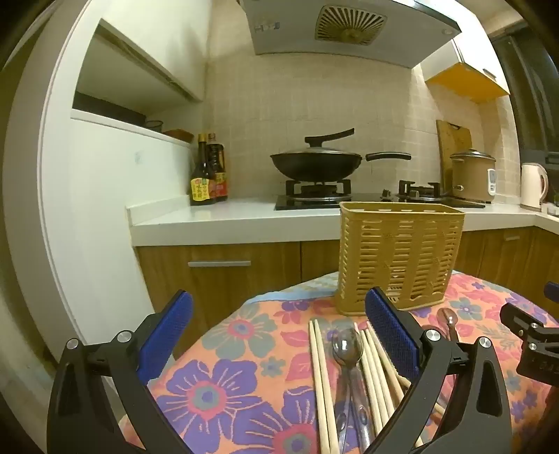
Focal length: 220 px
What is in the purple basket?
The basket is yellowish tan, not purple.
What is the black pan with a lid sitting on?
The gas stove
What's nearer the camera in this picture, the chopsticks near [322, 384] or the spot at pixel [164, 217]?
The chopsticks near [322, 384].
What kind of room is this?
It is a kitchen with a counter, a stove and a range hood.
